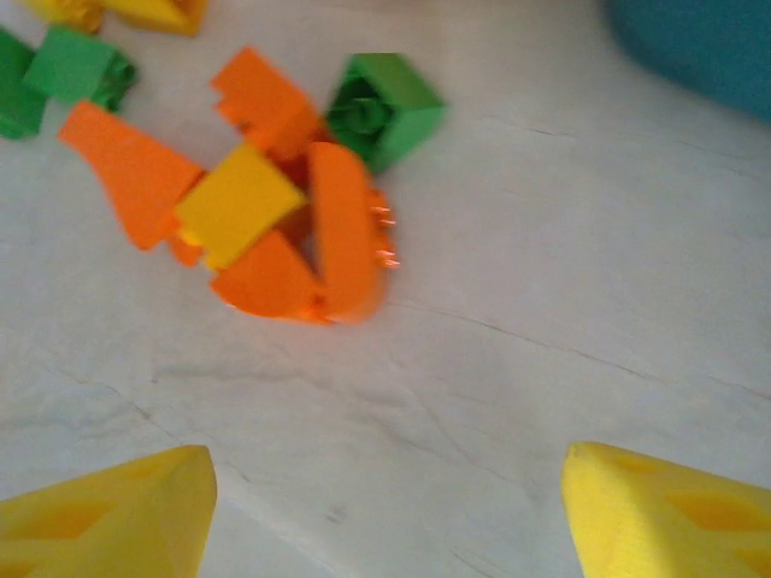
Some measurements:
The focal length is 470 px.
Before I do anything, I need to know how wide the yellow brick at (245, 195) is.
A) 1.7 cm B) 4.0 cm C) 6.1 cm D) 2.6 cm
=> B)
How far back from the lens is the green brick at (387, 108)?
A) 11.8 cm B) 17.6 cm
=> B)
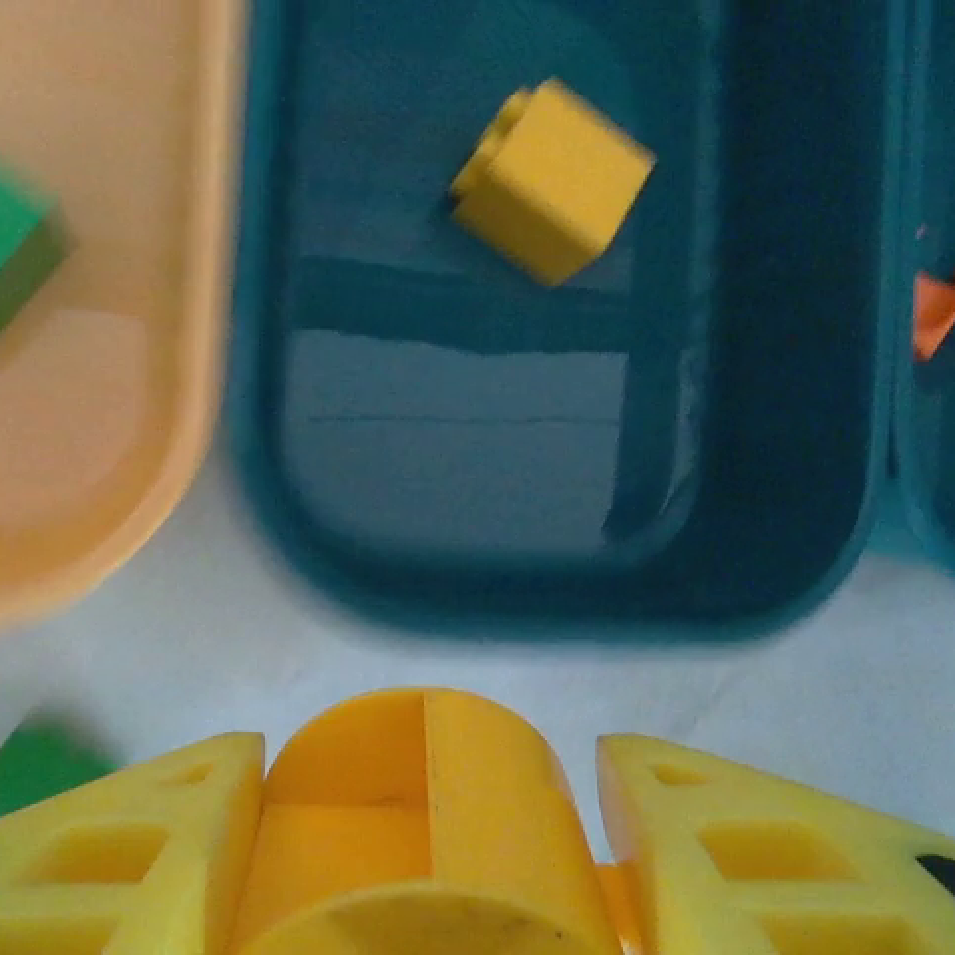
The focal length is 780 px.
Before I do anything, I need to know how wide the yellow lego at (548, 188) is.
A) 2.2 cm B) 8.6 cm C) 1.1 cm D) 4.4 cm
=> D)
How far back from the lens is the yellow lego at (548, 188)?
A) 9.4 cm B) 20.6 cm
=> B)
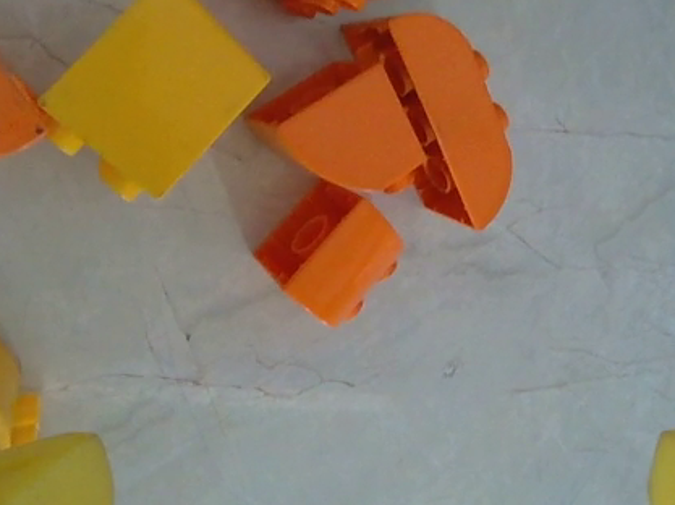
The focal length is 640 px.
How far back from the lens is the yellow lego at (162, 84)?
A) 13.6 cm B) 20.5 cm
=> A)
